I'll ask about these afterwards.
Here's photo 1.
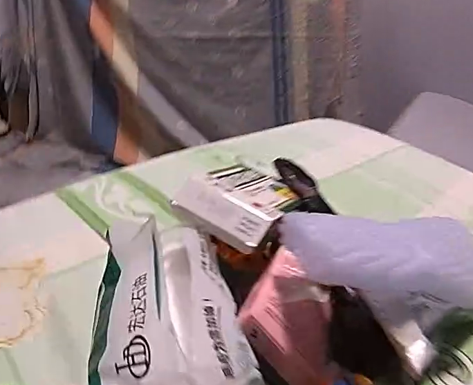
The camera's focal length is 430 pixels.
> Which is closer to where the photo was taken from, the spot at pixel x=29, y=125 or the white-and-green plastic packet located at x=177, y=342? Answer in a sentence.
The white-and-green plastic packet located at x=177, y=342 is closer to the camera.
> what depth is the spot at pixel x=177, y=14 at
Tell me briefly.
Maybe 1581 mm.
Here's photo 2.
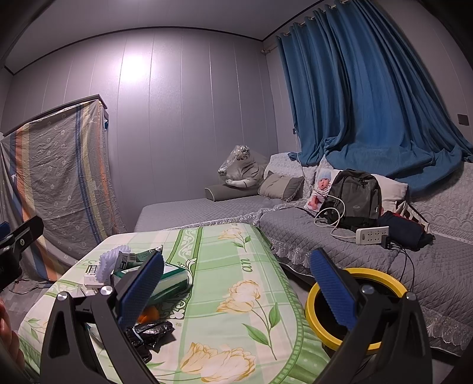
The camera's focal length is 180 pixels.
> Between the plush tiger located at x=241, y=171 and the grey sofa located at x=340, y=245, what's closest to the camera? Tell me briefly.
The grey sofa.
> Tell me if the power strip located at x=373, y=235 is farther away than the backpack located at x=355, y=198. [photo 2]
no
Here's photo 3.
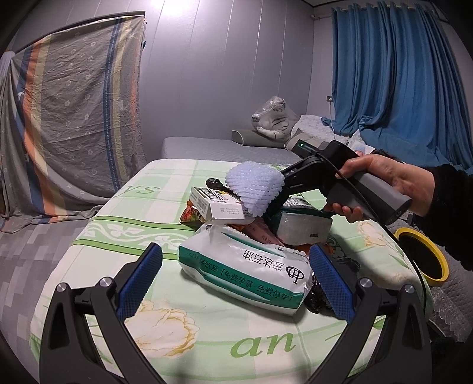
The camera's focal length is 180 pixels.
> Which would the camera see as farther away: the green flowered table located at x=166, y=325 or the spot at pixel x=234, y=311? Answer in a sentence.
The spot at pixel x=234, y=311 is farther.
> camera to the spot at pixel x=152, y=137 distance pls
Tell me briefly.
Approximately 1706 mm.
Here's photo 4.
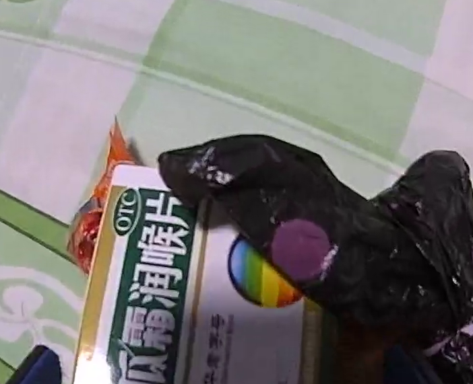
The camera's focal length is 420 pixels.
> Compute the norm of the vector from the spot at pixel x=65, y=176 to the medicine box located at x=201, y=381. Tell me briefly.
approx 131 mm
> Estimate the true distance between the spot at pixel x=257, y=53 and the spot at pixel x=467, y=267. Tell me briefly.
Best guess: 125 mm.
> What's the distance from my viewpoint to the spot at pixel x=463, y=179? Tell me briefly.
129 mm from the camera.
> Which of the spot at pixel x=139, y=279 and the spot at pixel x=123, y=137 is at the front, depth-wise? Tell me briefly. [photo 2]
the spot at pixel x=139, y=279
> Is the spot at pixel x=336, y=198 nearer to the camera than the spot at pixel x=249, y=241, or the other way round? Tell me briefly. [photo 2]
The spot at pixel x=249, y=241.
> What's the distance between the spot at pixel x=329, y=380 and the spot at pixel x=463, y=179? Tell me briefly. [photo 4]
roughly 84 mm
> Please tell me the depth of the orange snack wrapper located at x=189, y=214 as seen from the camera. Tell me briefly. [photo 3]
317 mm, roughly.
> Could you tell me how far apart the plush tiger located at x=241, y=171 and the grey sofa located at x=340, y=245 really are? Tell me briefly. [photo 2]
~1549 mm
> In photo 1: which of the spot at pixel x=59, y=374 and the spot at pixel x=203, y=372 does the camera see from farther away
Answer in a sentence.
The spot at pixel x=59, y=374 is deeper.
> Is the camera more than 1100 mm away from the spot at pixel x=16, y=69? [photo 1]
yes
